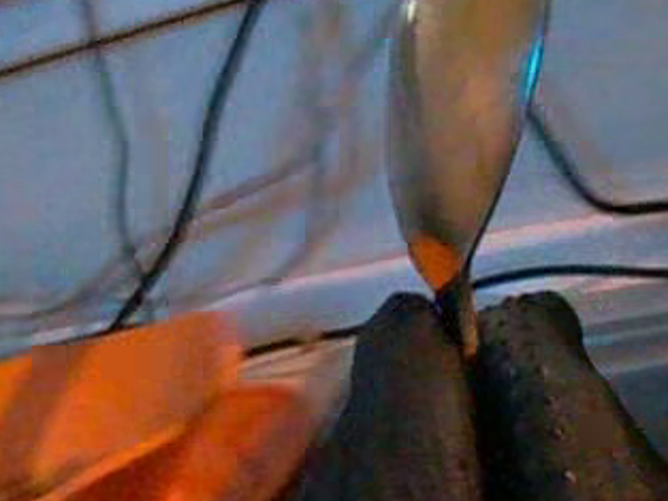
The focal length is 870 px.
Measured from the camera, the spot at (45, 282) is 548 mm away.
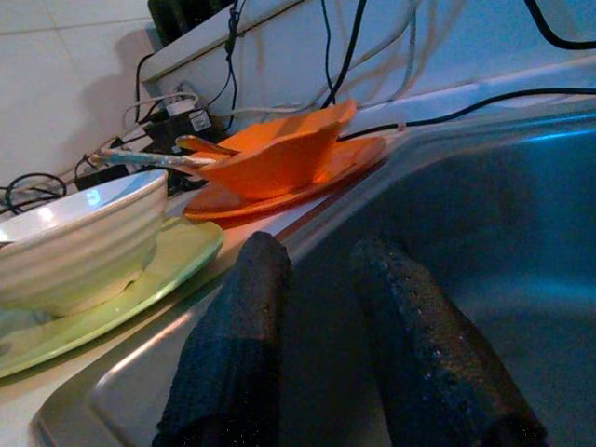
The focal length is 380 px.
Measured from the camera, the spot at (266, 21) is 549 mm away.
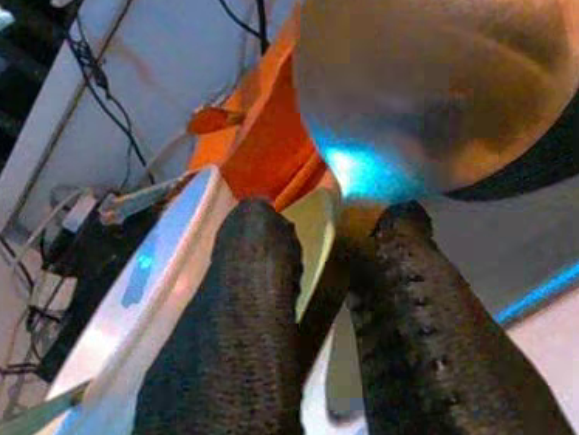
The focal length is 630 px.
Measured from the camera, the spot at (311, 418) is 237 mm away.
